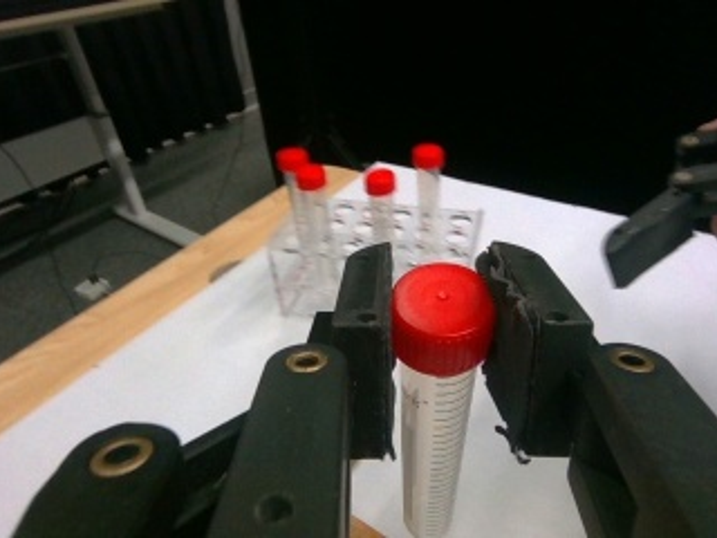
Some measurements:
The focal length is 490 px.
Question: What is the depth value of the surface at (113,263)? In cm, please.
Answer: 161 cm

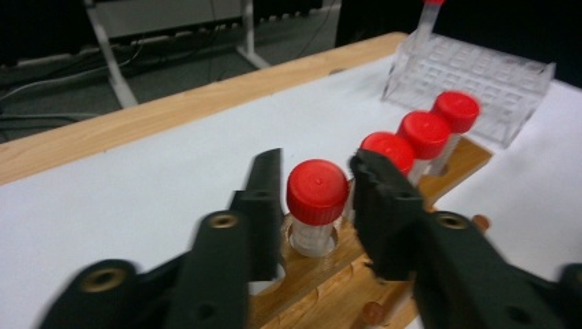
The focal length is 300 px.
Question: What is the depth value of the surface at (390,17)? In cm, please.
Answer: 139 cm

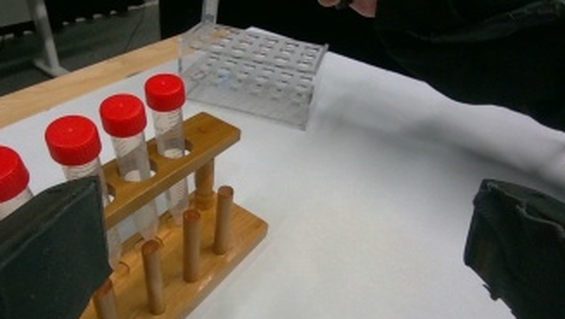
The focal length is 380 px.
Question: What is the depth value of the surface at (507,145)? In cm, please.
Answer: 46 cm

